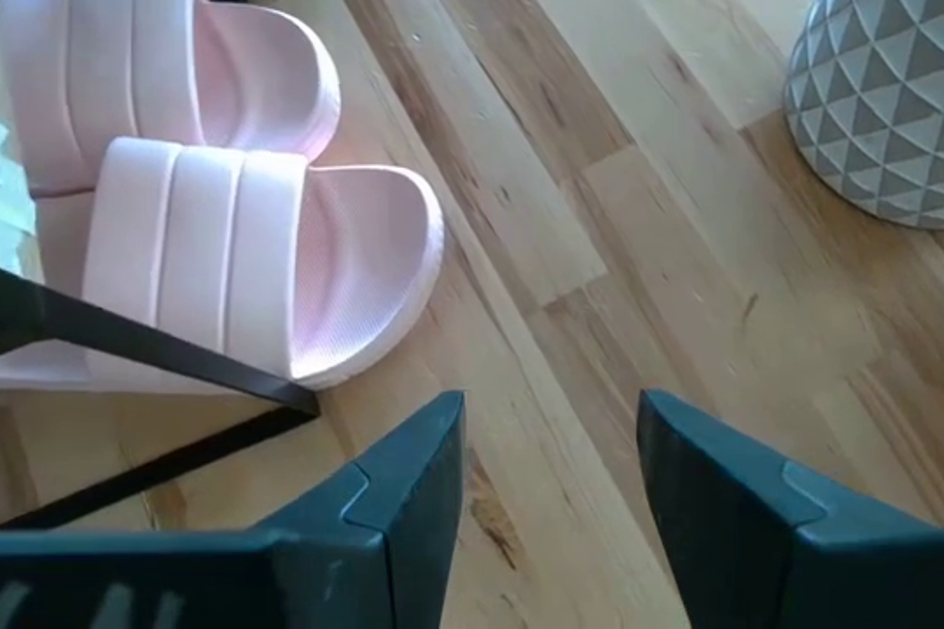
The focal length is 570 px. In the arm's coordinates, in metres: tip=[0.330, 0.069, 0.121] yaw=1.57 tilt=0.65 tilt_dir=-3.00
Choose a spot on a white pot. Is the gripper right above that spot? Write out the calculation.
White pot: pixel (932, 105)
Going straight down, the gripper lands at: (563, 447)
Gap right in the picture: about 0.127 m
Gap up in the picture: about 0.109 m
Picture right, in the arm's axes = (cos(yaw), sin(yaw)) = (cos(1.57), sin(1.57)) = (0.001, 1.000)
Picture up, in the arm's axes = (-sin(yaw), cos(yaw)) = (-1.000, 0.001)
Move = gap right * picture right + gap up * picture up = 0.127 * (0.001, 1.000) + 0.109 * (-1.000, 0.001) = (-0.109, 0.127) m
Target = tip + move = (0.330, 0.069) + (-0.109, 0.127) = (0.221, 0.196) m
Distance to move = sqrt((-0.109)^2 + 0.127^2) = 0.167 m
Lined up (within 0.02 m)? 0.167 >= 0.02, so no
